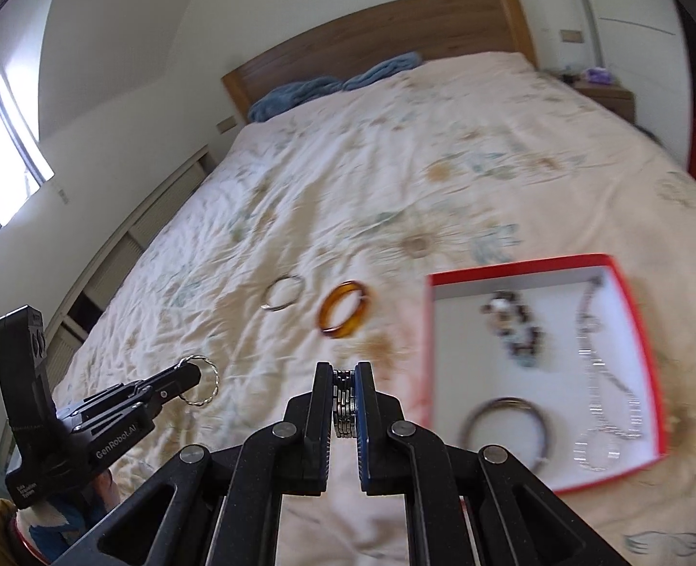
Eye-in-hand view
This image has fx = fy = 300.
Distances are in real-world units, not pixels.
range point (493, 195) to point (174, 434): 56.2 cm
estimated depth of point (174, 434): 31.4 cm
proximity winner point (493, 195) vs point (276, 250): point (493, 195)
sensor-to-point (342, 398) distance: 11.0 cm
farther of point (350, 121) and point (318, 449): point (350, 121)
true distance point (276, 250) to point (350, 121): 68.8 cm
dist point (318, 449) to point (342, 398): 3.6 cm
range to point (411, 241): 38.8 cm
